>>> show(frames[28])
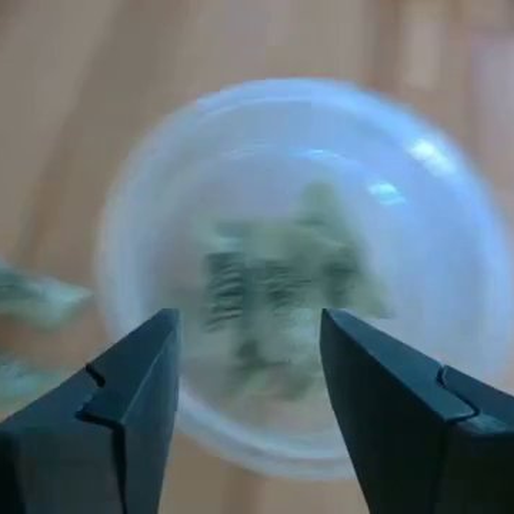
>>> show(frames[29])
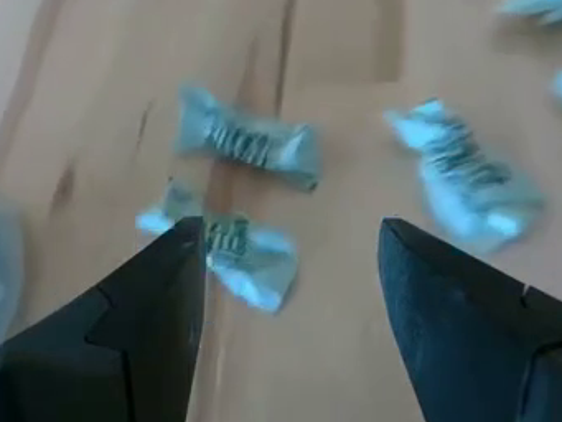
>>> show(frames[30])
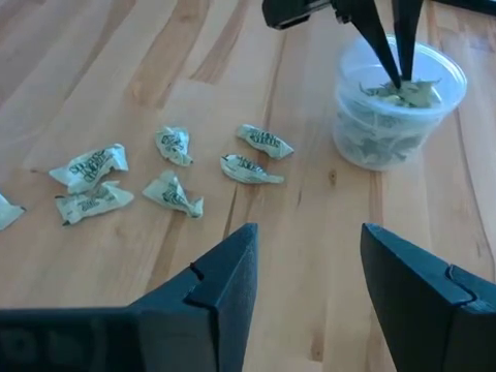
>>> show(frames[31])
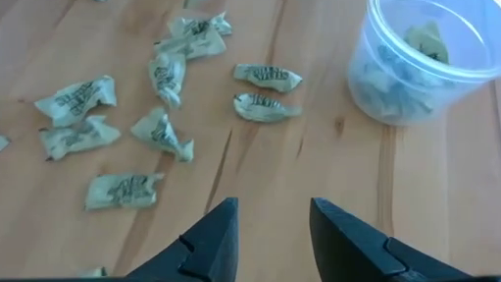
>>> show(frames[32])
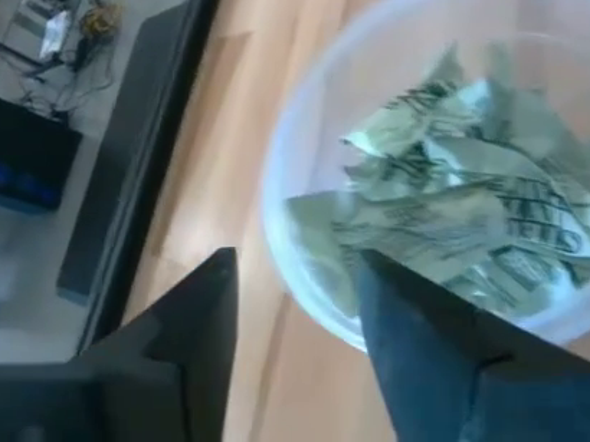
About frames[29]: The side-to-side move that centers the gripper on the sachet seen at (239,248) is 0.5in left.
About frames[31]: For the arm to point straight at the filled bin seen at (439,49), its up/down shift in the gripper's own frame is 2.0in up.
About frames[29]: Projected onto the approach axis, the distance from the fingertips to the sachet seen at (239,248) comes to 2.0in.
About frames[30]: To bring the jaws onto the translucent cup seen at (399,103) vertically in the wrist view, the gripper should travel 0.9in up.
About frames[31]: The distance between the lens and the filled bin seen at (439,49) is 9.2in.
